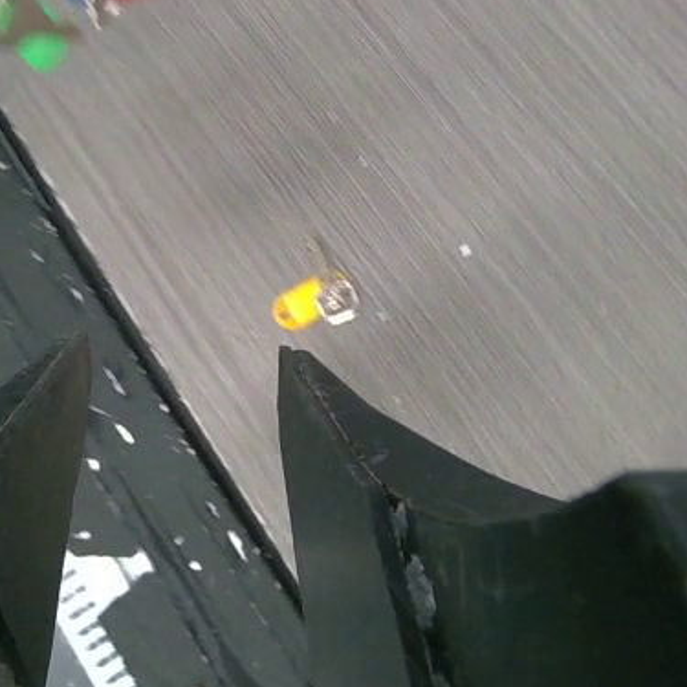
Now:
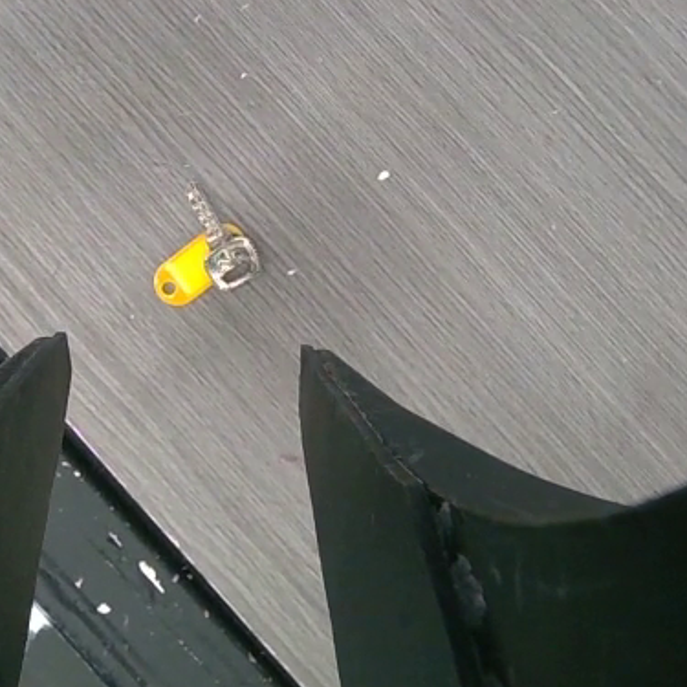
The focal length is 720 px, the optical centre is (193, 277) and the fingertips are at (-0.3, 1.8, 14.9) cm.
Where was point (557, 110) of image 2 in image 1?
[613, 215]
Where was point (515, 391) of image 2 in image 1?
[558, 437]
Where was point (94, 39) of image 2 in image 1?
[253, 124]
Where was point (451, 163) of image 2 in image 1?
[521, 246]
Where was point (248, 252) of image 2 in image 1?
[349, 293]
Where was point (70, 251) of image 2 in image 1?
[212, 277]
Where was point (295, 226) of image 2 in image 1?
[390, 280]
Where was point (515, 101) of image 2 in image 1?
[577, 203]
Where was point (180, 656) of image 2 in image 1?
[251, 617]
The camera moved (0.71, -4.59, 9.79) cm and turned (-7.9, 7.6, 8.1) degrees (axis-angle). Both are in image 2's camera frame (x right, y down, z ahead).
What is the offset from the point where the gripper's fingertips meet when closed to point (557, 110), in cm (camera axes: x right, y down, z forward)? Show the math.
Match in image 1: (613, 215)
Lens distortion: small
Without the rotation = (613, 215) rotated by (7.9, -7.6, -8.1) degrees = (484, 70)
Shift in x = 484 − 557 = -73 px
Pixels from centre = 484 − 193 = 291 px
Depth = (focal length × move right − pixels from centre × move ahead) ÷ shift = (720 × 0.71 − 291 × 9.79) ÷ (-73) = (511.2 − 2848.89) ÷ (-73) = -2337.69 ÷ (-73) = 32.0 cm
Right of the camera ≈ 16.3 cm
Down from the camera ≈ -7.5 cm
Offset = (right, down, depth) − fingertips = (16.3, -7.5, 32.0) − (-0.3, 1.8, 14.9) = (16.6, -9.3, 17.1) cm
Between the fingers? no
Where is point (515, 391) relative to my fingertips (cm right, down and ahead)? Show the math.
Match in image 1: (558, 437)
Lens distortion: small
Without the rotation = (558, 437) rotated by (7.9, -7.6, -8.1) degrees = (451, 287)
Shift in y = 287 − 391 = -104 px
Pixels from centre = 287 − 277 = 10 px
Depth = (focal length × move down − pixels from centre × move ahead) ÷ shift = (720 × (-4.59) − 10 × 9.79) ÷ (-104) = (-3304.8 − 97.9) ÷ (-104) = -3402.7 ÷ (-104) = 32.7 cm
Right of the camera ≈ 14.8 cm
Down from the camera ≈ 5.2 cm
Offset = (right, down, depth) − fingertips = (14.8, 5.2, 32.7) − (-0.3, 1.8, 14.9) = (15.1, 3.4, 17.8) cm
Between the fingers? no
